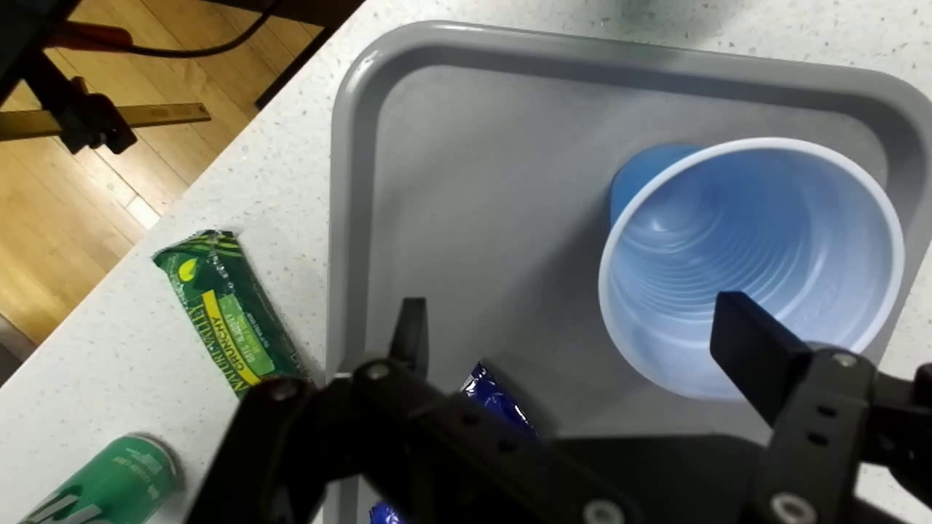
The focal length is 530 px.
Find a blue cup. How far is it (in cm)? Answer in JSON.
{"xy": [677, 217], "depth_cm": 28.6}
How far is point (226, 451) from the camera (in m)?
0.089
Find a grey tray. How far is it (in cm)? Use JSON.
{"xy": [473, 183], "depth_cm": 29.5}
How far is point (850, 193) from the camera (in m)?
0.167
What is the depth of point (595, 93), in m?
0.272
